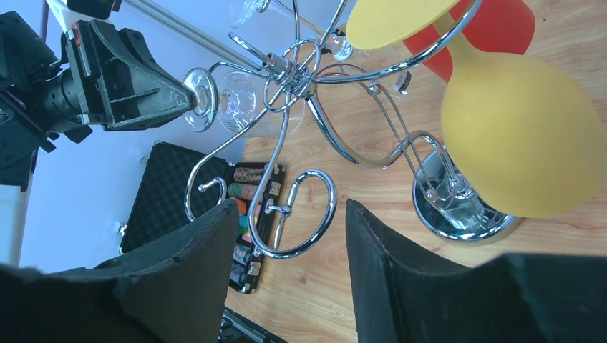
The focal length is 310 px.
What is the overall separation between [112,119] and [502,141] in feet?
1.017

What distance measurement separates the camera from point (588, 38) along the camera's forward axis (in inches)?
14.28

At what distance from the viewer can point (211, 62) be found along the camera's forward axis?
3.107 feet

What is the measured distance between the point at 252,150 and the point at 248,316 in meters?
0.434

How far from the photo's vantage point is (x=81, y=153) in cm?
72.2

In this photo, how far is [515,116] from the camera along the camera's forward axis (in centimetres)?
15.4

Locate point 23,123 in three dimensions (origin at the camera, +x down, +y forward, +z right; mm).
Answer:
(-46, 302, -274)

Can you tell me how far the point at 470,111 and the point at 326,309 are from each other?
18.01 inches

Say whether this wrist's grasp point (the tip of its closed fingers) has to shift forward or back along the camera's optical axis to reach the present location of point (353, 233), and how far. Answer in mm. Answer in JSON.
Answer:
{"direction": "back", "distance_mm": 36}

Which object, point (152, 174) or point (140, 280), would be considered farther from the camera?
point (152, 174)

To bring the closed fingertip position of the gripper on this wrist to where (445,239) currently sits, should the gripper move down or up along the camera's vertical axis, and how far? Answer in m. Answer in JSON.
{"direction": "down", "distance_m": 0.075}

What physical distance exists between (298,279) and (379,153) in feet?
0.939

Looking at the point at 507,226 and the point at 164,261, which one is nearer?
the point at 164,261

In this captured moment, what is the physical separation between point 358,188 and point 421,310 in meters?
0.507

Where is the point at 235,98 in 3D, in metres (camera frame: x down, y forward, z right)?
(-0.066, 0.284, -0.060)

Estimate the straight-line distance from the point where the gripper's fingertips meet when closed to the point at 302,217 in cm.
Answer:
49.9

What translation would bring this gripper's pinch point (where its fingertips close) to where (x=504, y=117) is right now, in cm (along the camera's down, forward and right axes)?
(-4.5, 0.7, 11.0)

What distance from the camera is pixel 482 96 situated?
0.516 ft

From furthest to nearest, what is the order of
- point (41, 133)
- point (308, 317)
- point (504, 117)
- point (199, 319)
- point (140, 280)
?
point (308, 317) → point (41, 133) → point (504, 117) → point (199, 319) → point (140, 280)

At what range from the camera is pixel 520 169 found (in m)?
0.166

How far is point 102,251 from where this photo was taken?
2.435 feet

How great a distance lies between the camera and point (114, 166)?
765mm

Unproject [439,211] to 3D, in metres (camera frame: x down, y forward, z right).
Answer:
(0.055, 0.409, 0.185)

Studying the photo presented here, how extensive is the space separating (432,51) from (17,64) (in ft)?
1.239

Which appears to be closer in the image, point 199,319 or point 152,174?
point 199,319

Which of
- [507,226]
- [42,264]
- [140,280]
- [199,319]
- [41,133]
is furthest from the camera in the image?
[42,264]

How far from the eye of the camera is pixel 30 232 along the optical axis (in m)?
0.658
